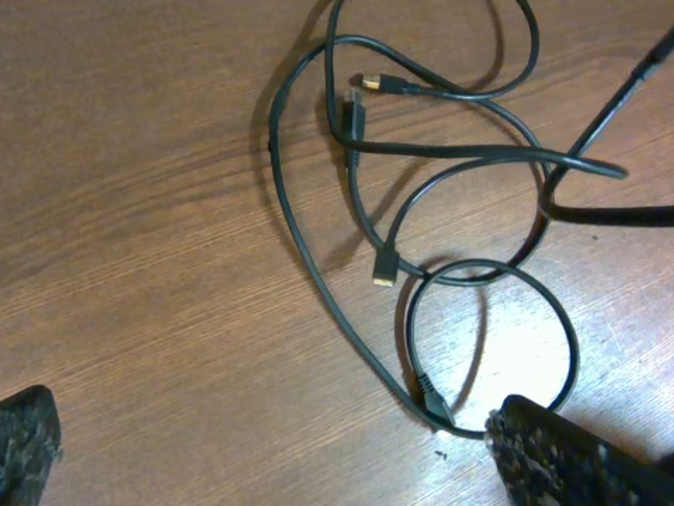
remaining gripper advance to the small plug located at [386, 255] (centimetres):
21.2
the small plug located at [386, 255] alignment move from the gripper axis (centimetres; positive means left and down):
(-7.0, 6.7)
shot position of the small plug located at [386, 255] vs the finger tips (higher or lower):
higher
